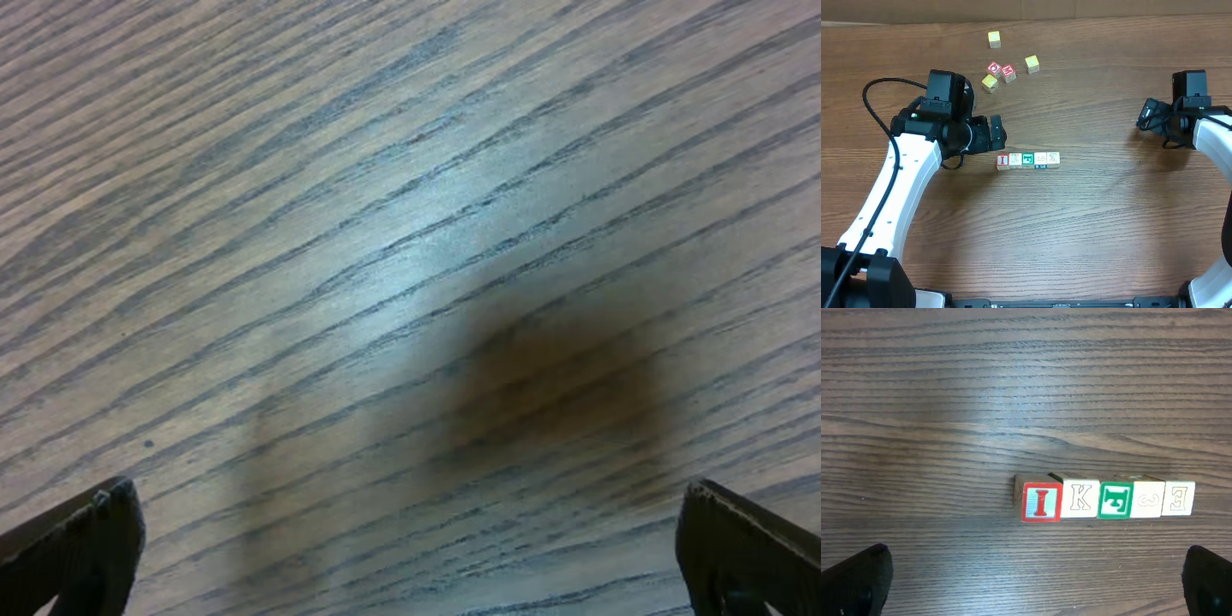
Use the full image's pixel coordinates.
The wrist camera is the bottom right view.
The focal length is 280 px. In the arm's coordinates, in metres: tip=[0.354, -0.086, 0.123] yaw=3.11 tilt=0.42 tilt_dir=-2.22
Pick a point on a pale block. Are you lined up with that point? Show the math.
Pale block: pixel (1081, 500)
Where the gripper would land: (990, 485)
Offset right in the picture ≈ 0.065 m
Offset up in the picture ≈ -0.008 m
Picture right, in the arm's axes = (cos(yaw), sin(yaw)) = (cos(3.11), sin(3.11)) = (-1.000, 0.032)
Picture up, in the arm's axes = (-sin(yaw), cos(yaw)) = (-0.032, -1.000)
Move = offset right * picture right + offset up * picture up = 0.065 * (-1.000, 0.032) + (-0.008) * (-0.032, -1.000) = (-0.065, 0.010) m
Target = tip + move = (0.354, -0.086) + (-0.065, 0.010) = (0.289, -0.076) m
Distance to move = sqrt((-0.065)^2 + 0.010^2) = 0.066 m
Lined up (within 0.02 m)? 0.066 >= 0.02, so no
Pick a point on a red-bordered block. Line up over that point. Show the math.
Red-bordered block: pixel (1043, 500)
Where the gripper would land: (990, 485)
Offset right in the picture ≈ 0.035 m
Offset up in the picture ≈ -0.007 m
Picture right, in the arm's axes = (cos(yaw), sin(yaw)) = (cos(3.11), sin(3.11)) = (-1.000, 0.032)
Picture up, in the arm's axes = (-sin(yaw), cos(yaw)) = (-0.032, -1.000)
Move = offset right * picture right + offset up * picture up = 0.035 * (-1.000, 0.032) + (-0.007) * (-0.032, -1.000) = (-0.035, 0.008) m
Target = tip + move = (0.354, -0.086) + (-0.035, 0.008) = (0.319, -0.078) m
Distance to move = sqrt((-0.035)^2 + 0.008^2) = 0.036 m
Lined up to begin with (within 0.02 m)? 0.036 >= 0.02, so no
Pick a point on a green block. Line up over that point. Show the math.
Green block: pixel (1116, 500)
Where the gripper would land: (990, 485)
Offset right in the picture ≈ 0.094 m
Offset up in the picture ≈ -0.009 m
Picture right, in the arm's axes = (cos(yaw), sin(yaw)) = (cos(3.11), sin(3.11)) = (-1.000, 0.032)
Picture up, in the arm's axes = (-sin(yaw), cos(yaw)) = (-0.032, -1.000)
Move = offset right * picture right + offset up * picture up = 0.094 * (-1.000, 0.032) + (-0.009) * (-0.032, -1.000) = (-0.094, 0.012) m
Target = tip + move = (0.354, -0.086) + (-0.094, 0.012) = (0.260, -0.074) m
Distance to move = sqrt((-0.094)^2 + 0.012^2) = 0.095 m
Lined up to begin with (within 0.02 m)? 0.095 >= 0.02, so no
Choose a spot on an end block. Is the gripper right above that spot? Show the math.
End block: pixel (1179, 496)
Where the gripper would land: (990, 485)
Offset right in the picture ≈ 0.154 m
Offset up in the picture ≈ -0.010 m
Picture right, in the arm's axes = (cos(yaw), sin(yaw)) = (cos(3.11), sin(3.11)) = (-1.000, 0.032)
Picture up, in the arm's axes = (-sin(yaw), cos(yaw)) = (-0.032, -1.000)
Move = offset right * picture right + offset up * picture up = 0.154 * (-1.000, 0.032) + (-0.010) * (-0.032, -1.000) = (-0.154, 0.015) m
Target = tip + move = (0.354, -0.086) + (-0.154, 0.015) = (0.200, -0.071) m
Distance to move = sqrt((-0.154)^2 + 0.015^2) = 0.155 m
Lined up (within 0.02 m)? 0.155 >= 0.02, so no
